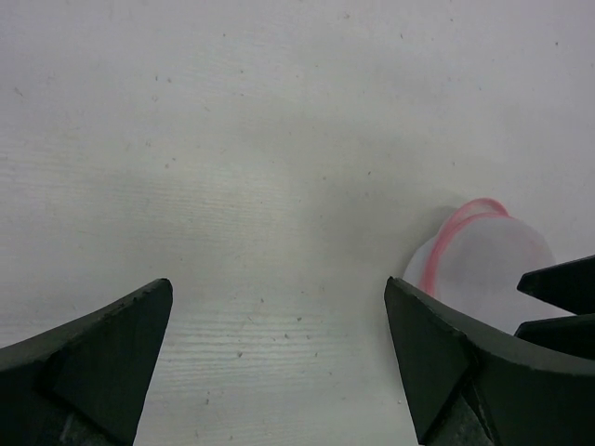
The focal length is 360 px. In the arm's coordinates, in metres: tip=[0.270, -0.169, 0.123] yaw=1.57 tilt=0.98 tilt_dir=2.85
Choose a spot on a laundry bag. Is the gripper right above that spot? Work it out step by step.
Laundry bag: at (483, 265)
Spot straight below the gripper: (224, 273)
Gap right in the image ≈ 0.260 m
Gap up in the image ≈ 0.003 m
Image right, in the arm's axes = (cos(yaw), sin(yaw)) = (cos(1.57), sin(1.57)) = (0.001, 1.000)
Image up, in the arm's axes = (-sin(yaw), cos(yaw)) = (-1.000, 0.001)
Move = gap right * image right + gap up * image up = 0.260 * (0.001, 1.000) + 0.003 * (-1.000, 0.001) = (-0.003, 0.260) m
Goal = tip + move = (0.270, -0.169) + (-0.003, 0.260) = (0.267, 0.091) m
Distance to move = sqrt((-0.003)^2 + 0.260^2) = 0.260 m
Lined up (within 0.02 m)? 0.260 >= 0.02, so no
